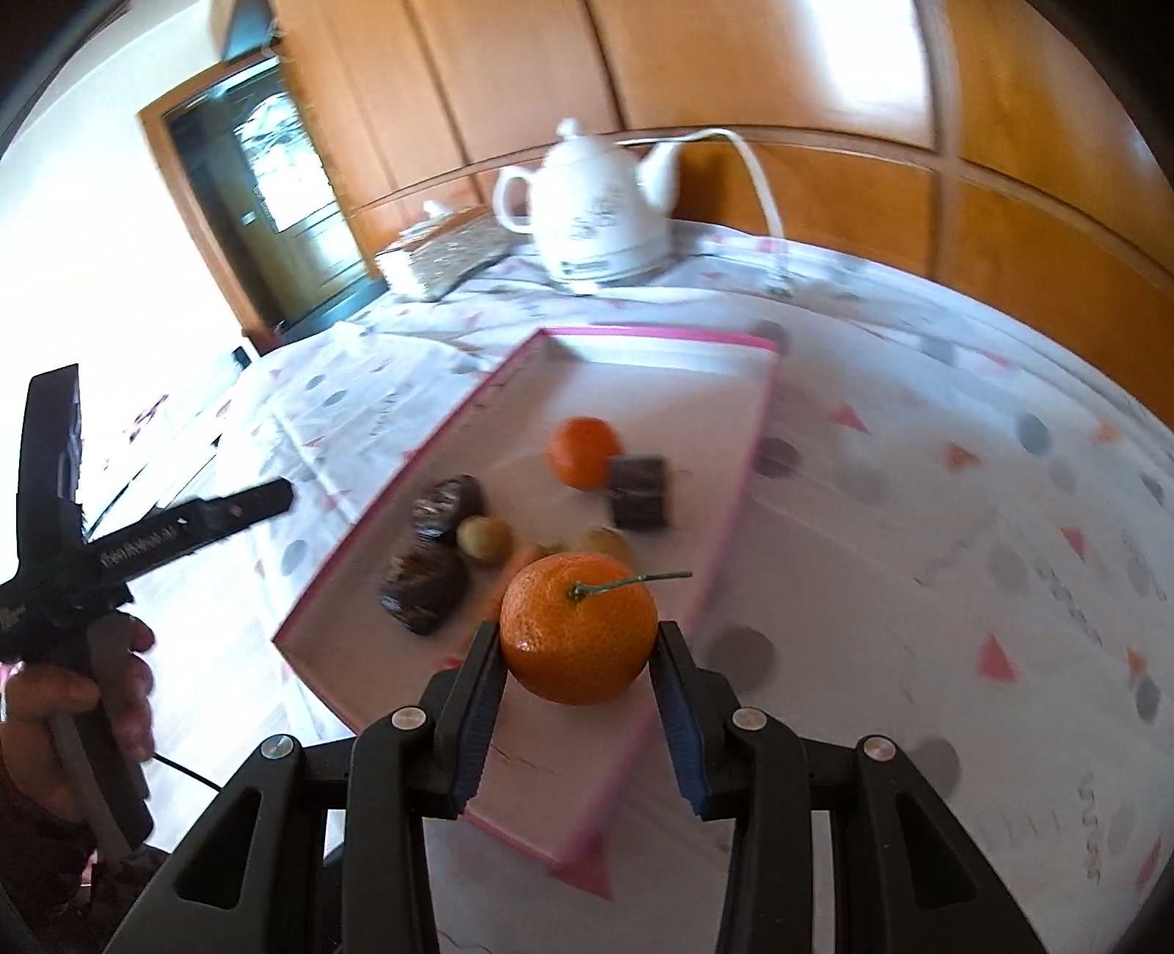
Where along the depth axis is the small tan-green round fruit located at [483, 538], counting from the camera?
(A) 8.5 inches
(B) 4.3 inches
A
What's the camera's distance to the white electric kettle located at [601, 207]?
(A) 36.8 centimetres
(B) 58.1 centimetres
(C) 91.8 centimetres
A
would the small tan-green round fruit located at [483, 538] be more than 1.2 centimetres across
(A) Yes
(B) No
A
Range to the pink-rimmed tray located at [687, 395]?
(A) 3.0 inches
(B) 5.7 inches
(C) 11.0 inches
C
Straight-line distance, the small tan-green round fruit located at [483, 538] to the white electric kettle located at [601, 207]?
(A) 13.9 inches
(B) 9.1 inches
A
